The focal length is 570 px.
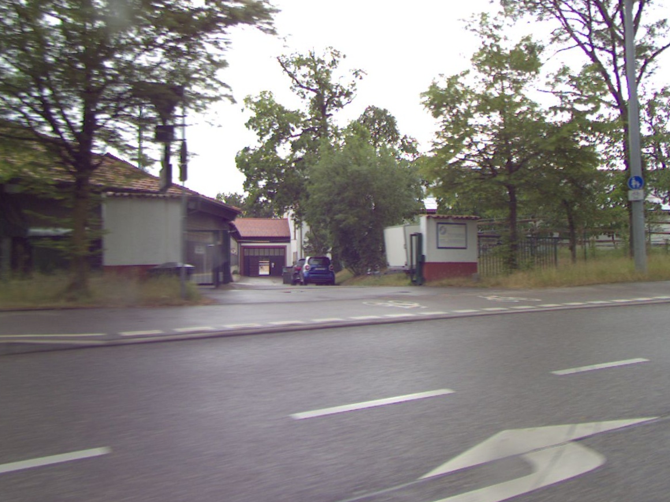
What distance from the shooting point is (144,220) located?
42.8ft

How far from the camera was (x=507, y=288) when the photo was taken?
43.8ft

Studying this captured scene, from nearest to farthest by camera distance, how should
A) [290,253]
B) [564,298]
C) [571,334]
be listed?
[571,334]
[564,298]
[290,253]

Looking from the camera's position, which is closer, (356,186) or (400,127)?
(356,186)

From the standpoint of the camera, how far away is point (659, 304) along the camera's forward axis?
10.9 metres

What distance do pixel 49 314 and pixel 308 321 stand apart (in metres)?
3.68

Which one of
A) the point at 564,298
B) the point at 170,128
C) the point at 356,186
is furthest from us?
the point at 356,186

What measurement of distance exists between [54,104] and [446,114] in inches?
439

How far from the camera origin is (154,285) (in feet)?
34.8

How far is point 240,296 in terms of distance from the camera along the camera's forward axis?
427 inches

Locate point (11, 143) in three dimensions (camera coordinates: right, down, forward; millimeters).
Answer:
(-5907, -1872, 9869)

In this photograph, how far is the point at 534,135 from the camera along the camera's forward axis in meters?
15.7

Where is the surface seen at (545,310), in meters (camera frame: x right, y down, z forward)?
(3.46, 0.94, 9.79)

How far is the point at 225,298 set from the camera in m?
10.6

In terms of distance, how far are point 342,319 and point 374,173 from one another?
56.3ft

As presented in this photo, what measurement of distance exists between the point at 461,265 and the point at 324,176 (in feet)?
34.9

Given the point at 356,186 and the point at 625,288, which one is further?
the point at 356,186

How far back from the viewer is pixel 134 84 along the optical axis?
30.2 ft

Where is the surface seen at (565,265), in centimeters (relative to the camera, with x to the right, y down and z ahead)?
(689, 39, 1781)

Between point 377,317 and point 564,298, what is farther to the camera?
point 564,298

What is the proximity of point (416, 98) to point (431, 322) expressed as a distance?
36.1ft

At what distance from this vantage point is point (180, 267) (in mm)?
12266

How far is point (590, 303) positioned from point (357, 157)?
55.6ft
